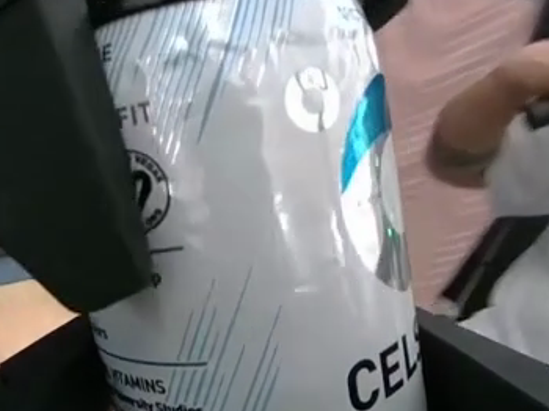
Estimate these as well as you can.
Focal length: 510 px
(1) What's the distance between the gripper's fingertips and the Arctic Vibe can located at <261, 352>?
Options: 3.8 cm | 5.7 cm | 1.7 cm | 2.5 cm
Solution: 3.8 cm
